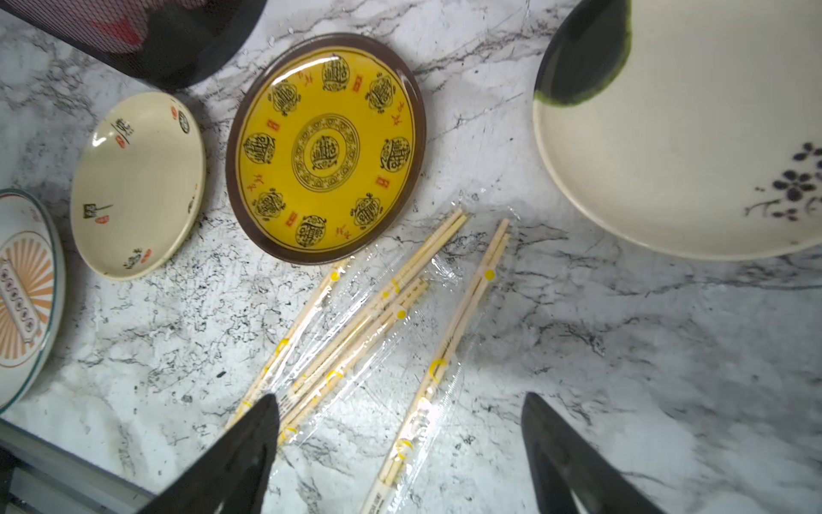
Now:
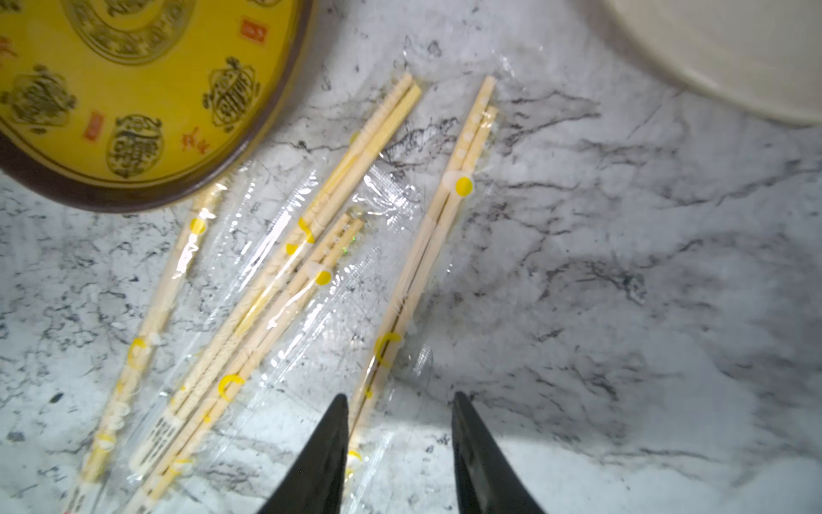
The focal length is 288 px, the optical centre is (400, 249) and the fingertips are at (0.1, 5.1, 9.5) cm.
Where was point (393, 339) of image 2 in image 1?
[442, 364]
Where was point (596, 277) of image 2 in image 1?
[571, 334]
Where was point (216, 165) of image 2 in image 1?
[355, 246]
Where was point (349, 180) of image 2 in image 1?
[423, 260]
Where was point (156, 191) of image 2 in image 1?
[321, 255]
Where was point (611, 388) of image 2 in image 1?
[586, 415]
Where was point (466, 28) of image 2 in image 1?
[492, 189]
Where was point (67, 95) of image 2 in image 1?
[282, 203]
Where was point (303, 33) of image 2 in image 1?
[412, 187]
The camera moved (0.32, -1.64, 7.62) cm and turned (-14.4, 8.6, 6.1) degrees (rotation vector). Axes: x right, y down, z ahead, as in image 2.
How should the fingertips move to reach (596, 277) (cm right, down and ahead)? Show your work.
Same point in image 1: (571, 334)
Lens distortion: small
Corrected for the turn = (571, 334) rotated by (14.4, -8.6, -6.1) degrees = (516, 242)
Disparity in x = 516 − 596 = -80 px
Pixels from centre = 516 − 400 = 116 px
Depth = (focal length × move right − pixels from centre × move ahead) / disparity = (288 × 0.32 − 116 × 7.62) / (-80) = (92.16 − 883.92) / (-80) = -791.76 / (-80) = 9.9 cm
Right of the camera = (x − centre x) × depth / focal length = (596 − 400) × 9.9 / 288 = 6.7 cm
Down from the camera = (y − centre y) × depth / focal length = (277 − 249) × 9.9 / 288 = 1.0 cm
Offset = (right, down, depth) − fingertips = (6.7, 1.0, 9.9) − (0.1, 5.1, 9.5) = (6.6, -4.1, 0.4) cm
Would closing now pinch that exact spot? no
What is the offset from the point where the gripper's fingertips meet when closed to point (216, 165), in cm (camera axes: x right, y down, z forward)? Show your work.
Same point in image 1: (355, 246)
Lens distortion: small
Corrected for the turn = (355, 246) rotated by (14.4, -8.6, -6.1) degrees = (303, 178)
Disparity in x = 303 − 216 = 87 px
Pixels from centre = 303 − 400 = -97 px
Depth = (focal length × move right − pixels from centre × move ahead) / disparity = (288 × 0.32 − (-97) × 7.62) / 87 = (92.16 − (-739.14)) / 87 = 831.3 / 87 = 9.6 cm
Right of the camera ≈ -6.1 cm
Down from the camera ≈ -2.6 cm
Offset = (right, down, depth) − fingertips = (-6.1, -2.6, 9.6) − (0.1, 5.1, 9.5) = (-6.2, -7.7, 0.1) cm
Would closing now pinch that exact spot? no
